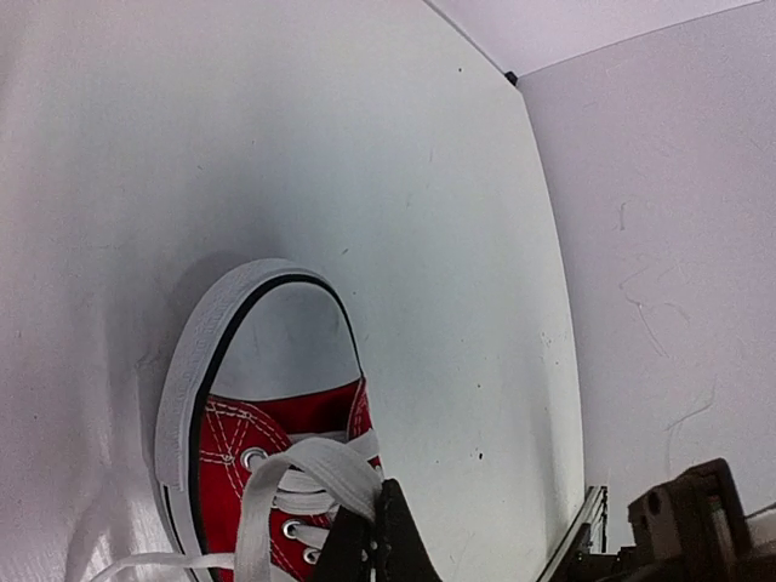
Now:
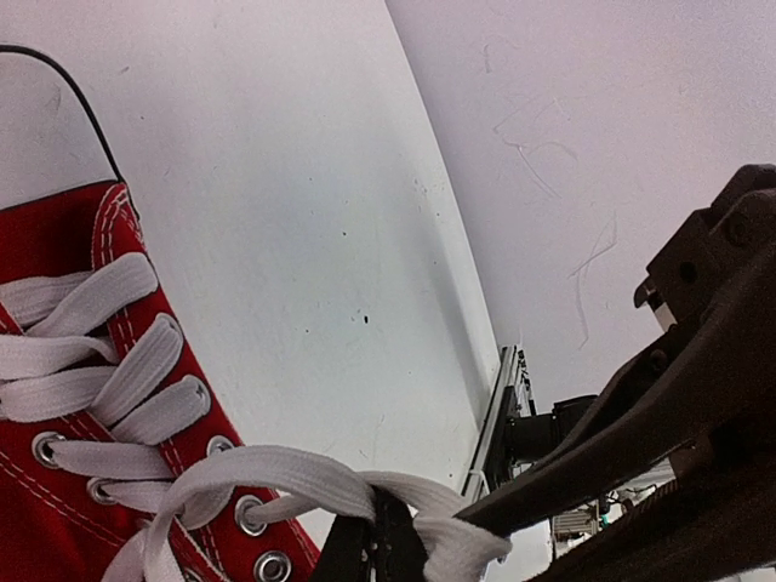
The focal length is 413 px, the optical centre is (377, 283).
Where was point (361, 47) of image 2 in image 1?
[515, 206]
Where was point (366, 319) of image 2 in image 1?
[481, 456]
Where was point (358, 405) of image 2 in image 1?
[458, 521]
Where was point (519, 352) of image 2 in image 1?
[604, 491]
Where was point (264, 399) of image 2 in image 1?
hidden
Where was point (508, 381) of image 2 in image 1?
[587, 518]
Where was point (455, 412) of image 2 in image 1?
[531, 539]
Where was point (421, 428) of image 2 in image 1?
[500, 547]
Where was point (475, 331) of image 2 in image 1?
[567, 470]
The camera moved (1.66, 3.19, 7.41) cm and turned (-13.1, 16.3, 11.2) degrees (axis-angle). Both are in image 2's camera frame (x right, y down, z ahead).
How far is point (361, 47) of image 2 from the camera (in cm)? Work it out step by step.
In image 1: (515, 206)
Lens distortion: too large to triangulate
Depth by eye ≈ 39.1 cm
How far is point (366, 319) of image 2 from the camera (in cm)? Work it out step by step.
In image 1: (481, 456)
Lens distortion: too large to triangulate
Depth by eye ≈ 27.7 cm
